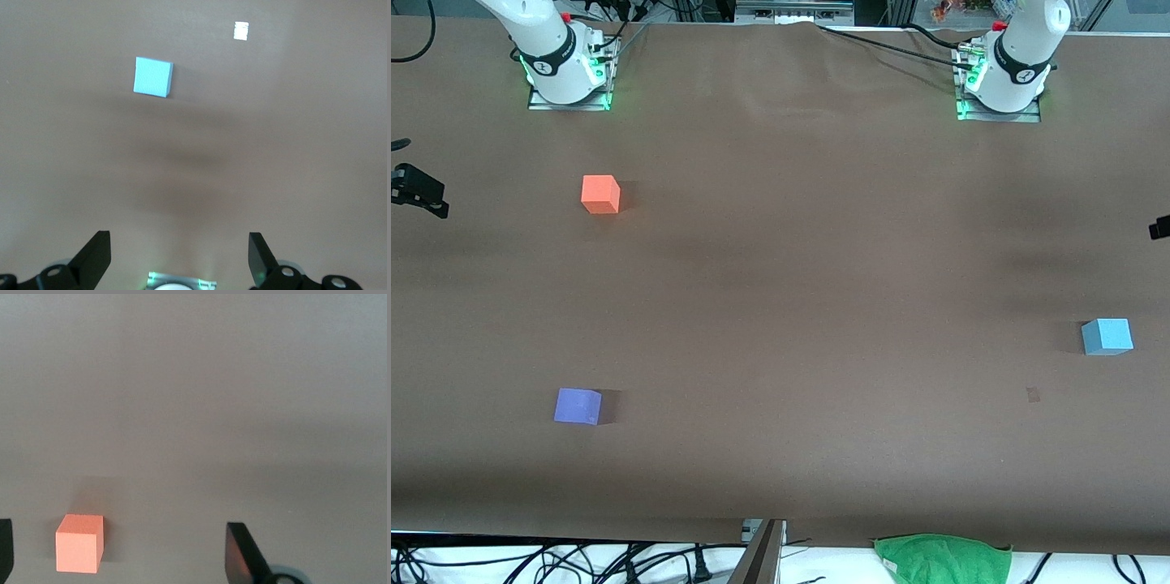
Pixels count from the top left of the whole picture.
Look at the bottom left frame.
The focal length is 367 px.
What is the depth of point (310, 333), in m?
0.523
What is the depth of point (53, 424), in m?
0.561
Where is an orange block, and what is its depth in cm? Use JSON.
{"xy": [79, 542], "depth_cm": 53.1}
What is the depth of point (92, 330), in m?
0.534
